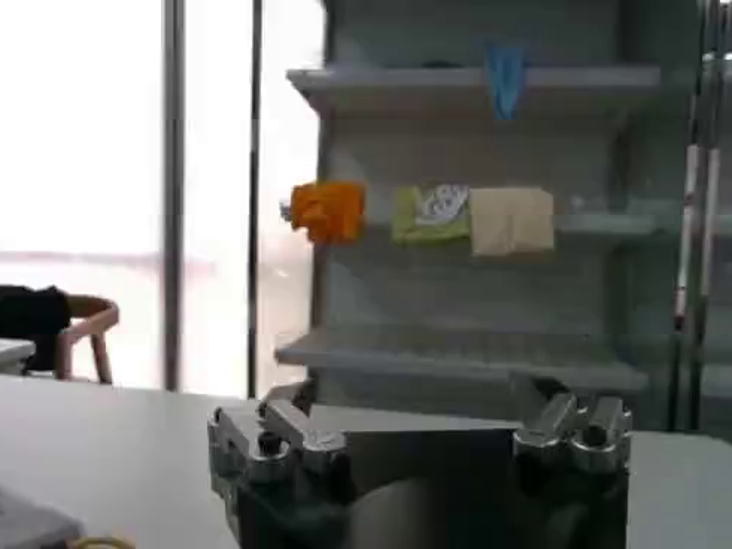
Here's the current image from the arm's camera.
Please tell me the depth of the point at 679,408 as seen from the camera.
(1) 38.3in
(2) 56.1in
(1)

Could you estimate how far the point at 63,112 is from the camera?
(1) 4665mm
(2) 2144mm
(2)

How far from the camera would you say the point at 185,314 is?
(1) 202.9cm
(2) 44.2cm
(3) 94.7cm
(1)

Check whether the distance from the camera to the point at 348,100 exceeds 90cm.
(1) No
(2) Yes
(2)

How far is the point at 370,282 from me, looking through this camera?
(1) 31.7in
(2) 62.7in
(2)

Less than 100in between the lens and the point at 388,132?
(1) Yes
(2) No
(1)

